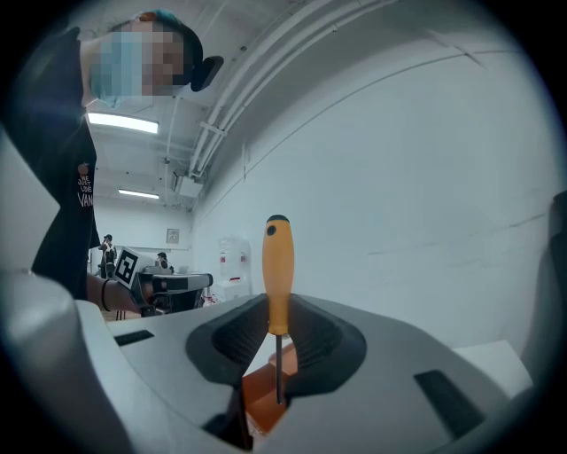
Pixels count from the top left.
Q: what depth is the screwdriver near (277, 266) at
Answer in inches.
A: about 4.1 inches
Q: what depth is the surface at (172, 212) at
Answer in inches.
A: about 146.3 inches
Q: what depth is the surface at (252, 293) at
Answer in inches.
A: about 49.2 inches
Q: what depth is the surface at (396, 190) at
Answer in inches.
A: about 20.5 inches
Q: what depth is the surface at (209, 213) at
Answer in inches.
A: about 101.4 inches
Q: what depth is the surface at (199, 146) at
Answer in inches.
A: about 64.8 inches
